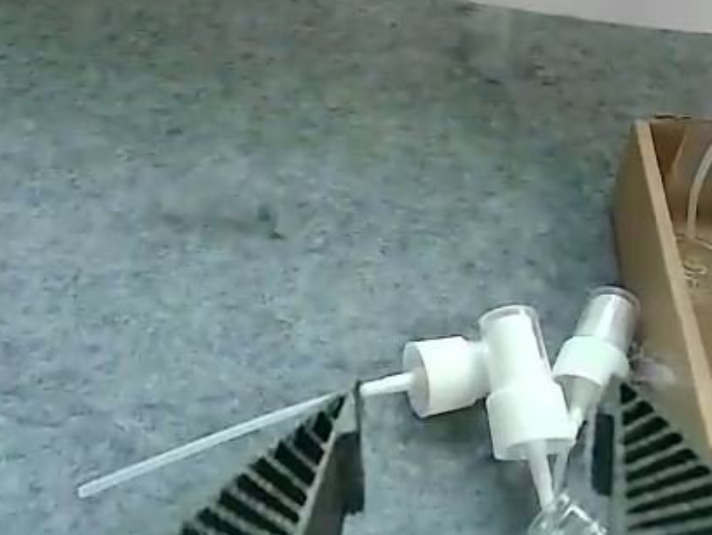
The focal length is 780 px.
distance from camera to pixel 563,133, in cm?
34.7 centimetres
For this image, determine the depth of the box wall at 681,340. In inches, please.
8.4 inches
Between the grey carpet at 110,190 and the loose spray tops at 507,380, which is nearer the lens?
The loose spray tops
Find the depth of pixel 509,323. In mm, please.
225 millimetres
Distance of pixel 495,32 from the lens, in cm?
40.5 centimetres
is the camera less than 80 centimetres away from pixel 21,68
Yes
